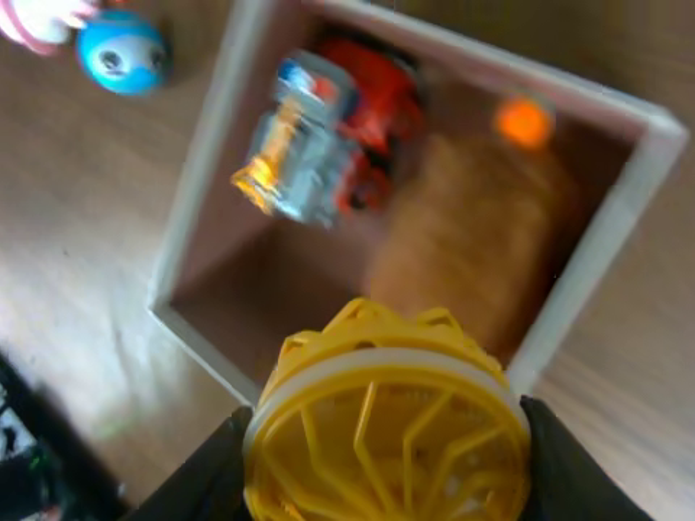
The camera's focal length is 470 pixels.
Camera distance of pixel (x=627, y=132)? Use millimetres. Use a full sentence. Pixel (x=627, y=132) is at a depth of 219 mm.
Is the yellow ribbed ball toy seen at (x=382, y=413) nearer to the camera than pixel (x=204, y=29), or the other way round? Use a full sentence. Of pixel (x=204, y=29) and the yellow ribbed ball toy seen at (x=382, y=413), the lower depth value goes to the yellow ribbed ball toy seen at (x=382, y=413).
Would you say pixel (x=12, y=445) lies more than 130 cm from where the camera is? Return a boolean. false
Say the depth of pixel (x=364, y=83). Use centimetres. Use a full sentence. The range from the camera to pixel (x=364, y=83) is 24.3 cm.
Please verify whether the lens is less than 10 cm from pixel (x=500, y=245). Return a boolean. false
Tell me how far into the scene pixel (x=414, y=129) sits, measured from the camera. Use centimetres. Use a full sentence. Pixel (x=414, y=129) lies at roughly 27.6 cm from the camera.
